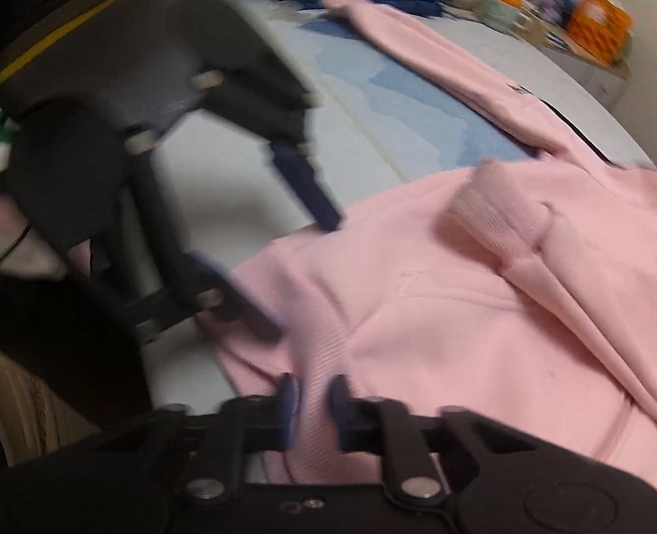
**Which of the two, the spot at <528, 52> or the spot at <195, 129>, is further from the camera?**
spot at <528, 52>

**I'm trying to figure out if the spot at <172, 415> or the spot at <575, 478> is closer to the camera. Which?**
spot at <575, 478>

**Report the depth value at the spot at <228, 30>. Measure in centimeters.**
11.6

**Camera distance of the spot at <447, 74>? Measure in centimeters.**
36.7

**Camera distance of the spot at <389, 175>? Measure in centimeters.**
27.3

**The spot at <528, 52> is how far from the spot at <575, 478>? Measure in centimeters.**
78.2

